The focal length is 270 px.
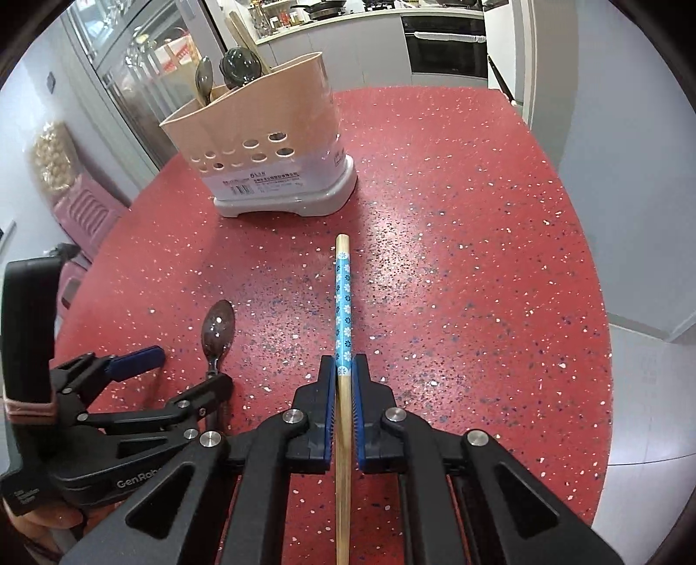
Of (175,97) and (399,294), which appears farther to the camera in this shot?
(175,97)

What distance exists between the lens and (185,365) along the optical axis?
0.608 ft

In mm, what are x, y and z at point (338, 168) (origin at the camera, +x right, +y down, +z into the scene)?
(-2, -110, 210)

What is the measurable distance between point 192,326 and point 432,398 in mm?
193

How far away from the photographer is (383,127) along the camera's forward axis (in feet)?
0.99

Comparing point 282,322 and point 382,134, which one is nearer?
point 282,322

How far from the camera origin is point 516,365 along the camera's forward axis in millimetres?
128

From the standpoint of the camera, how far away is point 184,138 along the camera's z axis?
176mm

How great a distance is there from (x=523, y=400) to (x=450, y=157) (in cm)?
23.9

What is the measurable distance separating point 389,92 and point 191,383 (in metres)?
0.54

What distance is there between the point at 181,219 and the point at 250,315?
0.733ft

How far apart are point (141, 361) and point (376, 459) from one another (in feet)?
0.65

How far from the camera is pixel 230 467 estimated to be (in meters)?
0.06

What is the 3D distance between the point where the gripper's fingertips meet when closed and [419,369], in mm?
47

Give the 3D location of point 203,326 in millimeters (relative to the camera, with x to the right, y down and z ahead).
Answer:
(-112, 24, 198)

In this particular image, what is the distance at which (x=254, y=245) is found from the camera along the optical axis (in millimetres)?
234

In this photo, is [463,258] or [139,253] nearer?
[463,258]

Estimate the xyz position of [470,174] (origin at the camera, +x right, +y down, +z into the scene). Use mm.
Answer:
(125, -118, 217)

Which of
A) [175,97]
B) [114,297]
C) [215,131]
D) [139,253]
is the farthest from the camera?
[175,97]

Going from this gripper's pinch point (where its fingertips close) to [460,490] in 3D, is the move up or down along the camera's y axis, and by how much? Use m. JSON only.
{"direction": "down", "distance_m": 0.019}

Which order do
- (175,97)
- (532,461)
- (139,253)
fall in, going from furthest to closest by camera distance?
(175,97) → (139,253) → (532,461)

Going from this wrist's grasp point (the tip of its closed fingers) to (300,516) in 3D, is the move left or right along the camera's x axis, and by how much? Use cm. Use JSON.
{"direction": "left", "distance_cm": 2.4}

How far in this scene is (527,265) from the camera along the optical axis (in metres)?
0.16

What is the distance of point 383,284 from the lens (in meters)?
0.18

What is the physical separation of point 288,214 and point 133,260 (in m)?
0.26

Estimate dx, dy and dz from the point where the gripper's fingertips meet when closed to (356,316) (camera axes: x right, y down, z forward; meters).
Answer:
(0.009, -0.024, 0.043)

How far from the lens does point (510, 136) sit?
0.792ft
